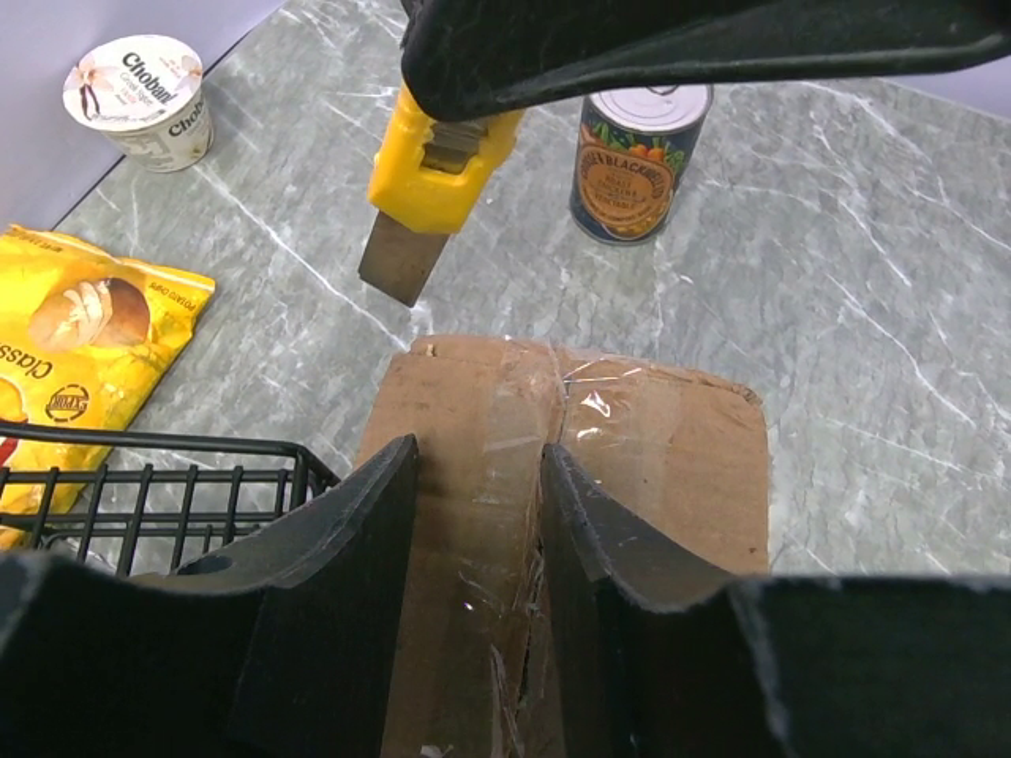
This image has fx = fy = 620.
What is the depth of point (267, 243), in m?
0.443
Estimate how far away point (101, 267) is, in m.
0.403
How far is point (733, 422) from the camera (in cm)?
15.4
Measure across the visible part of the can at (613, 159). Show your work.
Real span ≈ 6.9 cm
Endpoints: (575, 155), (685, 167)
Span in the image = √((685 - 575)² + (167 - 155)²) = 111 px
